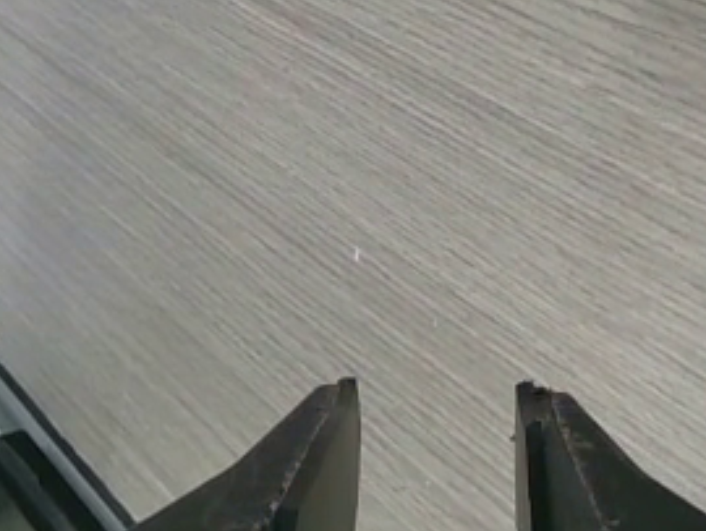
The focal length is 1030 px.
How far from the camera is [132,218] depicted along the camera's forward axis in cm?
39.5

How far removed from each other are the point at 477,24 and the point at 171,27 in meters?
0.137

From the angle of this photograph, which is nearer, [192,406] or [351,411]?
[351,411]

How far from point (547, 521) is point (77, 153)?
0.340 metres

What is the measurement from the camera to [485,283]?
0.266m

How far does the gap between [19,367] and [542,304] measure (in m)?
0.315

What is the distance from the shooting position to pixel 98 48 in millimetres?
393

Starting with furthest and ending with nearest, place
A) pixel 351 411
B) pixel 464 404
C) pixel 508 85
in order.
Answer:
pixel 464 404 > pixel 508 85 > pixel 351 411

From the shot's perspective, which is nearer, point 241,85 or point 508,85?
point 508,85

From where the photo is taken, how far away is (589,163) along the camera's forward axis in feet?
0.774

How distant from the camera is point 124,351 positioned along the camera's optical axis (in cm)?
41.6

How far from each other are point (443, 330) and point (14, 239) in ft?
0.863

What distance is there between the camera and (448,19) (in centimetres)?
26.1

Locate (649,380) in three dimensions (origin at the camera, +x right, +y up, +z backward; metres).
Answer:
(0.069, -0.027, -0.233)

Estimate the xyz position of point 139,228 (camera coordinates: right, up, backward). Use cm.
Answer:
(-7.8, 1.3, -39.2)

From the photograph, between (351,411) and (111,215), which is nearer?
(351,411)

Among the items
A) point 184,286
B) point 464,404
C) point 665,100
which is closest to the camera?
point 665,100

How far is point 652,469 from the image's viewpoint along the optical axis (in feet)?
0.774

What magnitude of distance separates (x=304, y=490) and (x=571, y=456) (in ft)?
0.096

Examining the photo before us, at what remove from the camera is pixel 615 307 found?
0.775 ft

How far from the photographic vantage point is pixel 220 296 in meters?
0.359

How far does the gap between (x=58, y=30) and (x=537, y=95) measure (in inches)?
9.29

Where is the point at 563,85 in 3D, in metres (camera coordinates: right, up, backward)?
(0.050, 0.042, -0.238)
